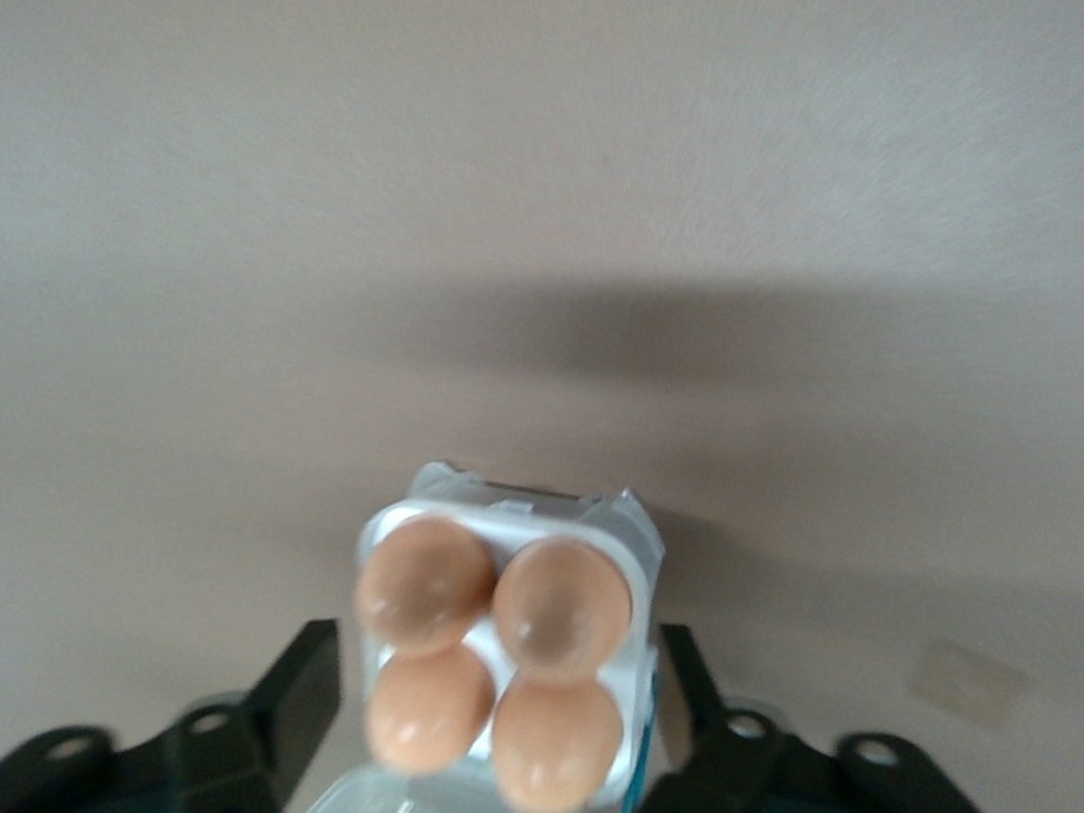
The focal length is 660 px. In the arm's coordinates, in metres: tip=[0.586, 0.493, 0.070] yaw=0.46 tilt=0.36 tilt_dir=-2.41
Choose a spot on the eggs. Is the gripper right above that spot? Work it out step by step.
Eggs: at (559, 607)
Spot straight below the gripper: (532, 608)
Offset right in the picture ≈ 0.008 m
Offset up in the picture ≈ 0.000 m
Picture right, in the arm's axes = (cos(yaw), sin(yaw)) = (cos(0.46), sin(0.46)) = (0.896, 0.444)
Picture up, in the arm's axes = (-sin(yaw), cos(yaw)) = (-0.444, 0.896)
Move = offset right × picture right + offset up × picture up = 0.008 × (0.896, 0.444) + 0.000 × (-0.444, 0.896) = (0.007, 0.004) m
New position = tip + move = (0.586, 0.493) + (0.007, 0.004) = (0.593, 0.497) m
Length of the move = √(0.007² + 0.004²) = 0.008 m
Lined up (within 0.02 m)? 0.008 < 0.02, so yes
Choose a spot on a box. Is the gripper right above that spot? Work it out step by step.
Box: at (641, 546)
Spot straight below the gripper: (532, 608)
Offset right in the picture ≈ 0.022 m
Offset up in the picture ≈ 0.005 m
Picture right, in the arm's axes = (cos(yaw), sin(yaw)) = (cos(0.46), sin(0.46)) = (0.896, 0.444)
Picture up, in the arm's axes = (-sin(yaw), cos(yaw)) = (-0.444, 0.896)
Move = offset right × picture right + offset up × picture up = 0.022 × (0.896, 0.444) + 0.005 × (-0.444, 0.896) = (0.017, 0.014) m
New position = tip + move = (0.586, 0.493) + (0.017, 0.014) = (0.603, 0.507) m
Length of the move = √(0.017² + 0.014²) = 0.022 m
Lined up (within 0.02 m)? 0.022 ≥ 0.02, so no
